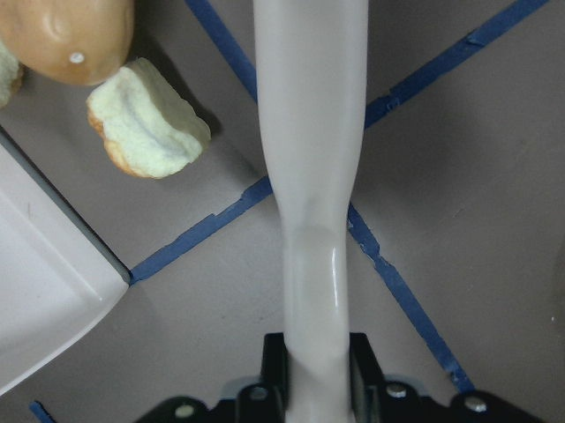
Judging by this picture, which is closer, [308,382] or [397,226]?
[308,382]

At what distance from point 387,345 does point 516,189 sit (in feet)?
0.372

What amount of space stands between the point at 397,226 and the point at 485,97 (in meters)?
0.080

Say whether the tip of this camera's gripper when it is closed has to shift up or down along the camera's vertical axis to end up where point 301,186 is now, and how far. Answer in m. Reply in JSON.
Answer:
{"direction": "up", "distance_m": 0.066}

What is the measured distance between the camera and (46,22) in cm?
14.7

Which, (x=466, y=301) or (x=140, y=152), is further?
(x=466, y=301)

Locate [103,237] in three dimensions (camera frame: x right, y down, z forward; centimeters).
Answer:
(-10.3, 1.5, 23.3)

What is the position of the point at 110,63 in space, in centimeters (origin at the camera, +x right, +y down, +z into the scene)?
(-7.2, -6.1, 17.0)

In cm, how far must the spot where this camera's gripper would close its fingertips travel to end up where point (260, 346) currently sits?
9.1

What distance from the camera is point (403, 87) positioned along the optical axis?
21.0 centimetres

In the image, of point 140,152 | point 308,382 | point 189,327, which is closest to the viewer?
point 308,382

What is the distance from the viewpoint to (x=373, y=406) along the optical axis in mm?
108

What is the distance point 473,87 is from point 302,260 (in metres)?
0.140

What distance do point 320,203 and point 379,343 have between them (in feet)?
0.455

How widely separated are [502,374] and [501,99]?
6.26 inches

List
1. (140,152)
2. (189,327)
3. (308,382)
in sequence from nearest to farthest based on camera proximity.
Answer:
(308,382)
(140,152)
(189,327)

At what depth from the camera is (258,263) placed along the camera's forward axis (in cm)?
23.4

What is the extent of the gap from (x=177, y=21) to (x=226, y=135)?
61 mm

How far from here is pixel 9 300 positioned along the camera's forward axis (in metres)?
0.244

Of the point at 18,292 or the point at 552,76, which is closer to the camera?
the point at 552,76

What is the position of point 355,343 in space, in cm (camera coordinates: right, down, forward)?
(2.4, 4.5, 14.1)

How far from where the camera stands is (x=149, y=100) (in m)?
0.180

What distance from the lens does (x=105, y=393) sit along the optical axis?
25.6 cm

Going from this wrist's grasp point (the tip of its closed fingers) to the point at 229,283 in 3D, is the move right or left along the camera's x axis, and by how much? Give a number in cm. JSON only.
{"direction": "left", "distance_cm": 4.4}

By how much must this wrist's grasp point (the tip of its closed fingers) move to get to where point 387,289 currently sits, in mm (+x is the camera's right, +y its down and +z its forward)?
(47, -13, 74)

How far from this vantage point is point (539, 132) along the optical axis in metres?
0.212

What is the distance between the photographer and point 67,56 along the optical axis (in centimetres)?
15.4
